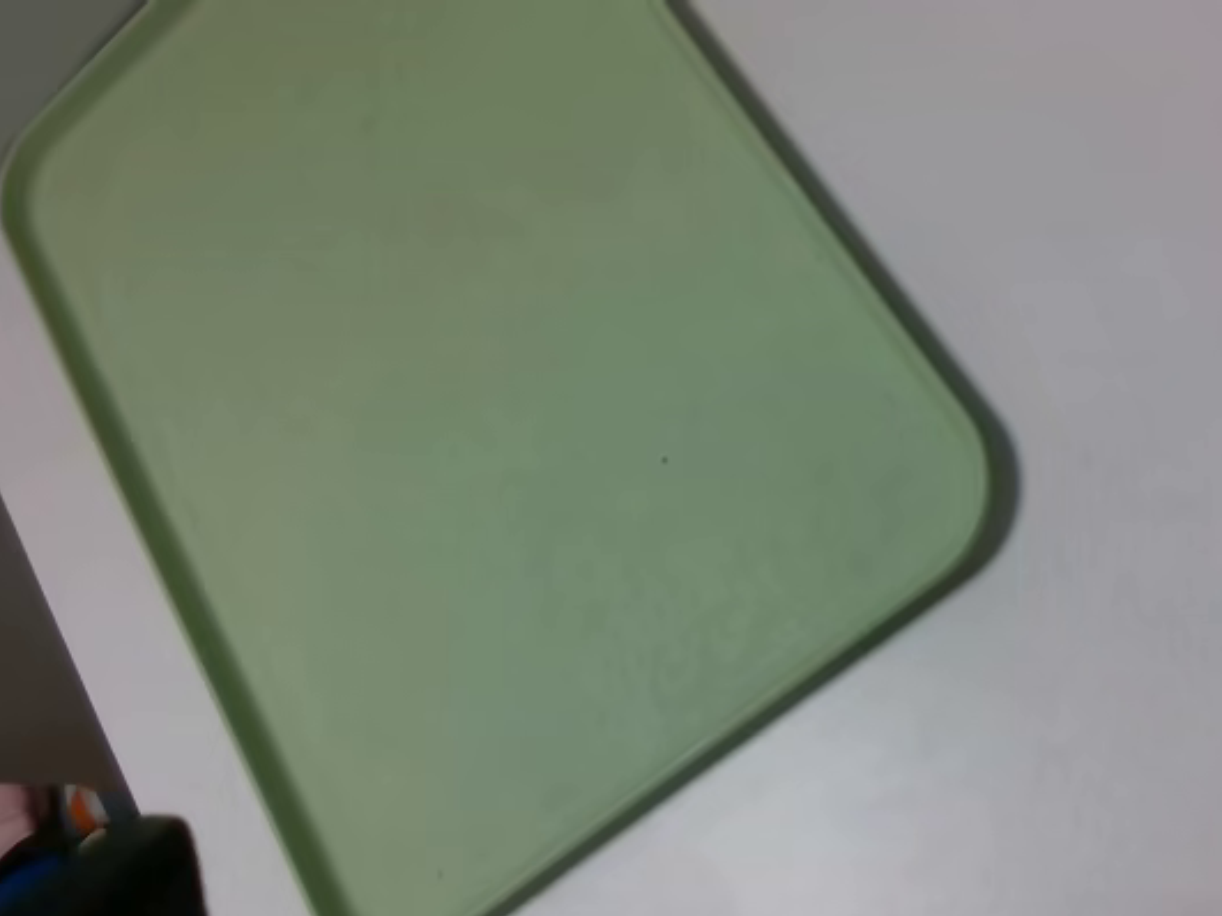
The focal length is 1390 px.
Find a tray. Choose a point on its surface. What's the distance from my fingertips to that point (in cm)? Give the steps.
Where the fingertips would meet: pixel (771, 904), depth ≈ 12.4 cm
Tray: pixel (445, 461), depth ≈ 47.6 cm
Forward = object depth - fingertip depth = 47.6 - 12.4 = 35.2 cm
Right of the fingertips ≈ -10.2 cm
Down from the fingertips ≈ -6.5 cm
Distance = sqrt(forward^2 + right^2 + down^2) = sqrt(35.2^2 + (-10.2)^2 + (-6.5)^2) = 37.2 cm
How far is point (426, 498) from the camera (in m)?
0.477
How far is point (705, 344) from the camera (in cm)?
44.4
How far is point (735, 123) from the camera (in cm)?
44.8
